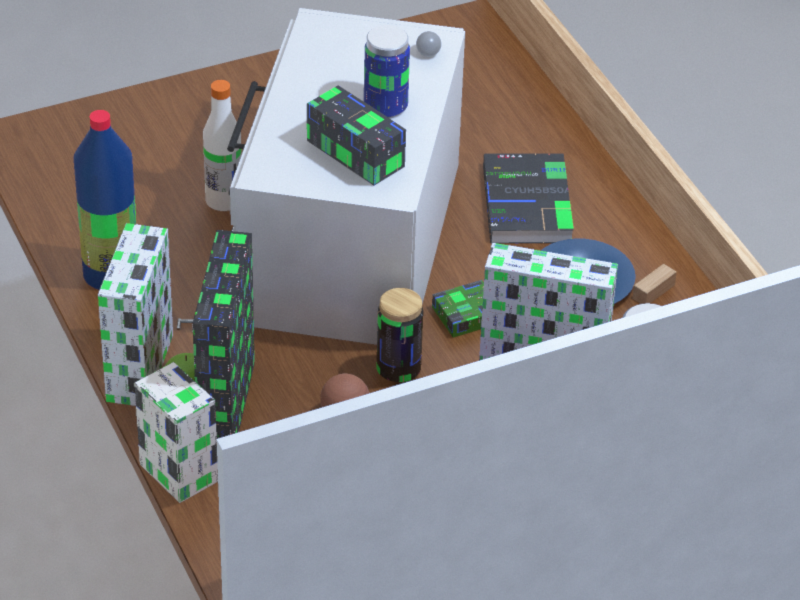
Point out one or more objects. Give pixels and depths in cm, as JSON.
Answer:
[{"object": "jar", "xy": [387, 69], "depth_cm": 373.8}, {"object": "box", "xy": [135, 311], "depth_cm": 359.4}]

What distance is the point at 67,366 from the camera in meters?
5.12

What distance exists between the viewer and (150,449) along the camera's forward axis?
11.758 feet

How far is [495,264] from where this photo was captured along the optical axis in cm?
356.2

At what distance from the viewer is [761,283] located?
10.990 feet

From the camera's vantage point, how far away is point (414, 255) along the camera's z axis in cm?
370.7

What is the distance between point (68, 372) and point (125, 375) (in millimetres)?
1451

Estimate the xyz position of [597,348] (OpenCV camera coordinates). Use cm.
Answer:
(25.7, 6.3, 327.9)

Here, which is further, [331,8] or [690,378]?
[331,8]

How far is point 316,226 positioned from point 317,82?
0.28m

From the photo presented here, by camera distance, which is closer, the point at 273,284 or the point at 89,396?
the point at 273,284

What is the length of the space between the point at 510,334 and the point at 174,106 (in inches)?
35.56

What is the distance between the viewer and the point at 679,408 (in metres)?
3.44

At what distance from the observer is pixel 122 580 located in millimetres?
4705

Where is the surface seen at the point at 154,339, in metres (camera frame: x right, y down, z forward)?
(-0.361, 0.058, 3.707)

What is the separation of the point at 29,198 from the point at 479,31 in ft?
2.88

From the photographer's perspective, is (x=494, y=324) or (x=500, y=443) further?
(x=494, y=324)

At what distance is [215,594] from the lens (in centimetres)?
346.1
